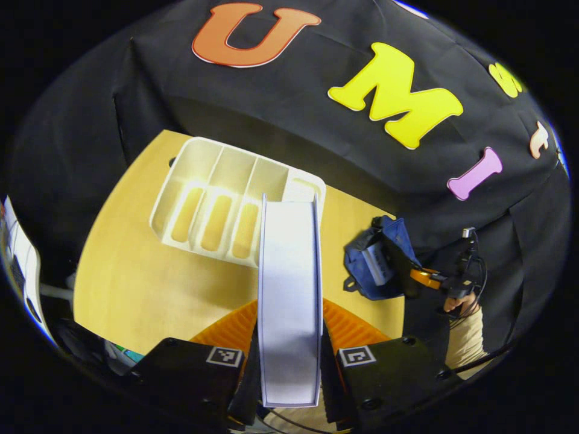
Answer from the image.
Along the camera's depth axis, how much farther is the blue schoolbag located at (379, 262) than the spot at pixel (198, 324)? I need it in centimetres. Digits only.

24.1

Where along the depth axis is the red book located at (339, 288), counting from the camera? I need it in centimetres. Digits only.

Not found.

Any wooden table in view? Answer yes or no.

Yes.

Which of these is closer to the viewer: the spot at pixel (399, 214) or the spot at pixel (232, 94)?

spot at pixel (232, 94)

